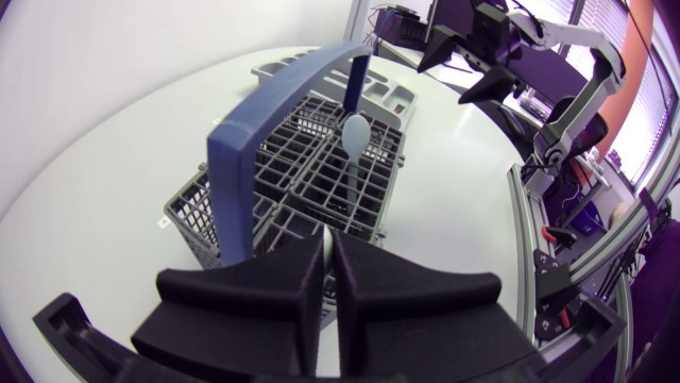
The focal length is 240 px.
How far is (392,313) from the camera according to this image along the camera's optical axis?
3.8 centimetres

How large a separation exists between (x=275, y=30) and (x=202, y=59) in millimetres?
356

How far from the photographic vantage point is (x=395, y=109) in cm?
58.8

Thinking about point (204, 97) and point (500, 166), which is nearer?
point (204, 97)

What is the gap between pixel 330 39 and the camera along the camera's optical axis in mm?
1240

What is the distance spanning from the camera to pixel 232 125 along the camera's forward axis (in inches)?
3.07

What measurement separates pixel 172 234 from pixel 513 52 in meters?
0.56

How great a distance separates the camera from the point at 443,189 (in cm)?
40.0

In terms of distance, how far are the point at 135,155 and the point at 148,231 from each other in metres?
0.17

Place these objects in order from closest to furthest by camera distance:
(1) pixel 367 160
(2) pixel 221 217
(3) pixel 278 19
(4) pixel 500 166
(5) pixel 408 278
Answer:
(5) pixel 408 278 → (2) pixel 221 217 → (1) pixel 367 160 → (4) pixel 500 166 → (3) pixel 278 19

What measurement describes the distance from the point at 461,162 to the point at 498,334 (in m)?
0.52

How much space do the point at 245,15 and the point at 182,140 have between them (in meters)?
0.54

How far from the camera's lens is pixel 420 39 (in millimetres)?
1272

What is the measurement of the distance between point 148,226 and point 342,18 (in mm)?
1427

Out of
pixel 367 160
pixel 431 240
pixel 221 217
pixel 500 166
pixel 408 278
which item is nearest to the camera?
pixel 408 278

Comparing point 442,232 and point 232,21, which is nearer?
point 442,232

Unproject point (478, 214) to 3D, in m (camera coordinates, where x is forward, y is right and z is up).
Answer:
(0.372, 0.268, -0.073)

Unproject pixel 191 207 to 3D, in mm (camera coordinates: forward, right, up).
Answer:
(146, -96, -24)

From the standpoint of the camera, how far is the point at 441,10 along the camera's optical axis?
3.172ft

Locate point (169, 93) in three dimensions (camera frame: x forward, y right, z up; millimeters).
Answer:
(474, -395, 198)

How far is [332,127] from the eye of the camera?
249 millimetres

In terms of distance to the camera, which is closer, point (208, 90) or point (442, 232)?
point (442, 232)

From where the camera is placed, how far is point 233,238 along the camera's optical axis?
3.74 inches
